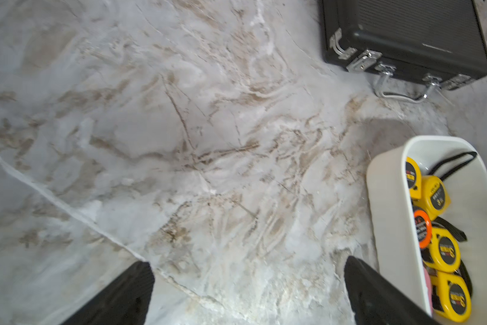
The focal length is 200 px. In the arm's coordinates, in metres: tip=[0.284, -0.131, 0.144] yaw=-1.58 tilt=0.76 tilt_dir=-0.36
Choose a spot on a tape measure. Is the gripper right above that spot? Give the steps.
Tape measure: at (442, 255)
Spot straight below the gripper: (210, 235)
Offset right in the picture ≈ 0.316 m
Offset up in the picture ≈ -0.033 m
Picture right, in the arm's axes = (cos(yaw), sin(yaw)) = (cos(-1.58), sin(-1.58)) = (-0.009, -1.000)
Picture up, in the arm's axes = (-sin(yaw), cos(yaw)) = (1.000, -0.009)
Move = offset right × picture right + offset up × picture up = 0.316 × (-0.009, -1.000) + (-0.033) × (1.000, -0.009) = (-0.036, -0.316) m
Target = tip + move = (0.284, -0.131) + (-0.036, -0.316) = (0.248, -0.447) m
Distance to move = √((-0.036)² + (-0.316)²) = 0.318 m
Lined up (within 0.02 m)? 0.318 ≥ 0.02, so no
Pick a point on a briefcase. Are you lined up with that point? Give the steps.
Briefcase: at (402, 27)
Spot straight below the gripper: (210, 235)
Offset right in the picture ≈ 0.248 m
Offset up in the picture ≈ 0.256 m
Picture right, in the arm's axes = (cos(yaw), sin(yaw)) = (cos(-1.58), sin(-1.58)) = (-0.009, -1.000)
Picture up, in the arm's axes = (-sin(yaw), cos(yaw)) = (1.000, -0.009)
Move = offset right × picture right + offset up × picture up = 0.248 × (-0.009, -1.000) + 0.256 × (1.000, -0.009) = (0.254, -0.250) m
Target = tip + move = (0.284, -0.131) + (0.254, -0.250) = (0.538, -0.381) m
Distance to move = √(0.254² + (-0.250)²) = 0.356 m
Lined up (within 0.02 m)? 0.356 ≥ 0.02, so no
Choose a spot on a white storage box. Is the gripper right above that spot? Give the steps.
White storage box: at (472, 210)
Spot straight below the gripper: (210, 235)
Offset right in the picture ≈ 0.380 m
Offset up in the picture ≈ 0.023 m
Picture right, in the arm's axes = (cos(yaw), sin(yaw)) = (cos(-1.58), sin(-1.58)) = (-0.009, -1.000)
Picture up, in the arm's axes = (-sin(yaw), cos(yaw)) = (1.000, -0.009)
Move = offset right × picture right + offset up × picture up = 0.380 × (-0.009, -1.000) + 0.023 × (1.000, -0.009) = (0.020, -0.380) m
Target = tip + move = (0.284, -0.131) + (0.020, -0.380) = (0.304, -0.511) m
Distance to move = √(0.020² + (-0.380)²) = 0.381 m
Lined up (within 0.02 m)? 0.381 ≥ 0.02, so no
